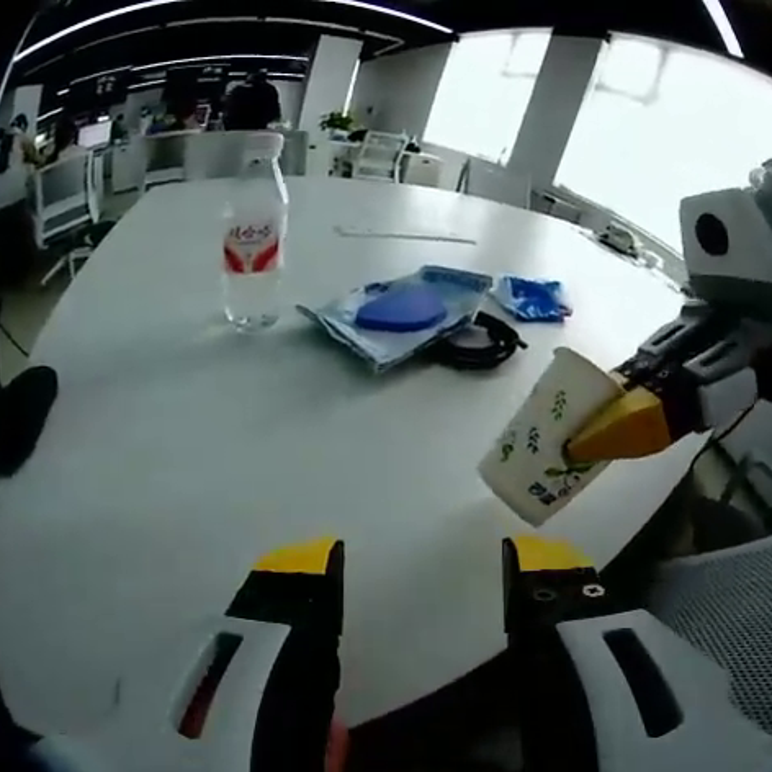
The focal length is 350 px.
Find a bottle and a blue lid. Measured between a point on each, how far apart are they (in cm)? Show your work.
Bottle: pixel (255, 211), depth ≈ 20.9 cm
Blue lid: pixel (408, 309), depth ≈ 34.3 cm
Gap in the image plane ≈ 11.9 cm
Depth gap = 34.3 − 20.9 = 13.4 cm
Distance = √(gap in the image plane² + depth gap²) = √(11.9² + 13.4²) = 17.9 cm
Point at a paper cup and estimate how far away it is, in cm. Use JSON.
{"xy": [524, 470], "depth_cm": 16.3}
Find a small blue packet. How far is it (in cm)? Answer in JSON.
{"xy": [532, 301], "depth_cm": 47.2}
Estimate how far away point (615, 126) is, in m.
1.847
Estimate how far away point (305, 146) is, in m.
0.897
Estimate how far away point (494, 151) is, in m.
2.934
